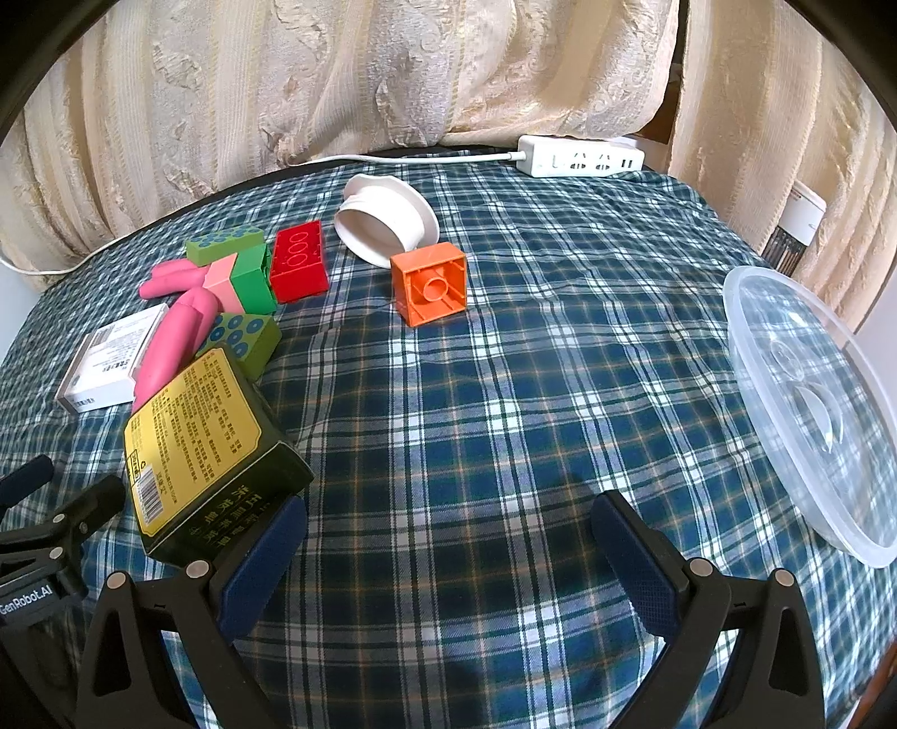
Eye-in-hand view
Q1. Of the statements the white power strip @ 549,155 is nearer or the orange brick @ 428,277 is nearer, regarding closeness to the lens, which one holds?
A1. The orange brick is nearer

Q2. If the orange brick @ 428,277 gets picked up only if it is not closer to the camera than the white power strip, does the orange brick @ 428,277 get picked up?
A2. No

